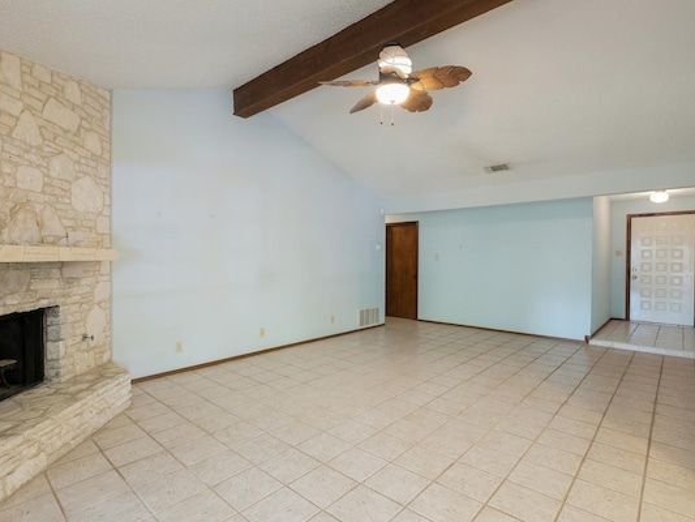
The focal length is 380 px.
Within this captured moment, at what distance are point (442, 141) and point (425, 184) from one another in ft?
4.45

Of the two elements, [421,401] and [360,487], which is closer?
[360,487]

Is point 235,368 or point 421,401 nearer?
point 421,401

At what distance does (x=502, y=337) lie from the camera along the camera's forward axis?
6.07 meters

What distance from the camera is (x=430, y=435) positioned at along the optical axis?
279 centimetres

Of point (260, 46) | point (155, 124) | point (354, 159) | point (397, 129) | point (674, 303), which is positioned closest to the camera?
point (260, 46)

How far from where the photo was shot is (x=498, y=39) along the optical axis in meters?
3.05

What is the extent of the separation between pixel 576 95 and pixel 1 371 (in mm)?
5255

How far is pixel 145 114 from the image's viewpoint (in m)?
3.83

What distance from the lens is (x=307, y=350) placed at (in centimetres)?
520

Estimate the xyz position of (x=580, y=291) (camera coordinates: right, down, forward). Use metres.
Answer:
(3.46, 0.45, 5.66)

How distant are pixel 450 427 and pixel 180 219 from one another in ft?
11.0

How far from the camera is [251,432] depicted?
282 cm

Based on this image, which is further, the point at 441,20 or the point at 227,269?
the point at 227,269

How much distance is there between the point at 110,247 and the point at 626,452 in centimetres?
450

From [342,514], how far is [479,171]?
4.58 metres

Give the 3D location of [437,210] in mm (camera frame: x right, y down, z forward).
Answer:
(1562, -874, 6594)

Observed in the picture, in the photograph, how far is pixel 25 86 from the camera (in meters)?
2.77

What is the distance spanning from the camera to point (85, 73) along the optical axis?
10.4 feet

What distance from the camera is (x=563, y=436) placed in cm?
279

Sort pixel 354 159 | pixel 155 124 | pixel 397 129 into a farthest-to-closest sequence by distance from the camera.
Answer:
pixel 354 159
pixel 397 129
pixel 155 124

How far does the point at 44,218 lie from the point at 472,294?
6.08 meters

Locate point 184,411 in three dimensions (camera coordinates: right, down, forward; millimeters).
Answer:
(-1372, 1266, 3165)
